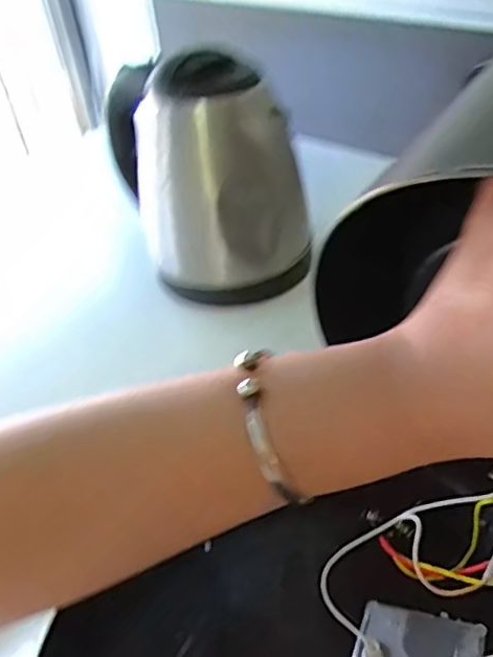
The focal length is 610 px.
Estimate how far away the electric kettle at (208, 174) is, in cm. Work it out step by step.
Endpoints: (181, 50), (249, 304)
True span: about 23.3 cm
Span in the image = sqrt((249 - 181)^2 + (304 - 50)^2) = 263 px
Distance = focal length * true span / span in the image = 610 * 23.3 / 263 = 54.0 cm
